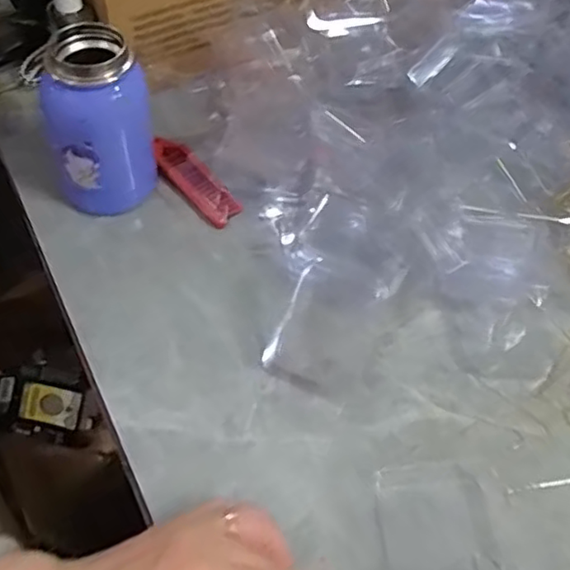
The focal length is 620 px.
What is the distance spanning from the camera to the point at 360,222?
0.491 meters

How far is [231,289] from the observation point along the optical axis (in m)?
0.471

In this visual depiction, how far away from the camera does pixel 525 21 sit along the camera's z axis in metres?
0.513

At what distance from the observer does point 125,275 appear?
19.03 inches

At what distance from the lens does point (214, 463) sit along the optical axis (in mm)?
410

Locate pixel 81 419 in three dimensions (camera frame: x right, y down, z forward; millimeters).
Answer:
(-225, 140, 740)

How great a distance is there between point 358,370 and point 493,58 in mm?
303

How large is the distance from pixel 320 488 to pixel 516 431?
5.39 inches

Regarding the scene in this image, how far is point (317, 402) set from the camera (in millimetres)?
436

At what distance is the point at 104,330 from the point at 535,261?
1.099 ft

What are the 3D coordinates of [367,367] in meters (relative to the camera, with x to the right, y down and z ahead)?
(0.058, 0.053, 0.452)

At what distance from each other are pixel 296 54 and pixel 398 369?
11.69 inches

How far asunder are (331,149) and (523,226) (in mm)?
172

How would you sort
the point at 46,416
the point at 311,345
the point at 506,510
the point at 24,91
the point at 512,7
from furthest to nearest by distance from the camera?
the point at 46,416 → the point at 24,91 → the point at 512,7 → the point at 311,345 → the point at 506,510

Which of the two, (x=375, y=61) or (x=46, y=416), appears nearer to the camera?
(x=375, y=61)

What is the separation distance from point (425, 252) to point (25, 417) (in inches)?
19.33

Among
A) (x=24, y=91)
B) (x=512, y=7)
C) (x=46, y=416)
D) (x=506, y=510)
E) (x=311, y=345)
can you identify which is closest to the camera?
(x=506, y=510)

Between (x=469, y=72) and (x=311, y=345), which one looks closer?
(x=311, y=345)

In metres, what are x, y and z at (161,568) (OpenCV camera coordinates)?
(-0.055, 0.124, 0.315)

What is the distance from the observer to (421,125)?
0.521m

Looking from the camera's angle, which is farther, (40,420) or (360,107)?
(40,420)

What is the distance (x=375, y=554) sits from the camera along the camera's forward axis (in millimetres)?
387

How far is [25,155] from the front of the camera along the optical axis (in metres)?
0.539
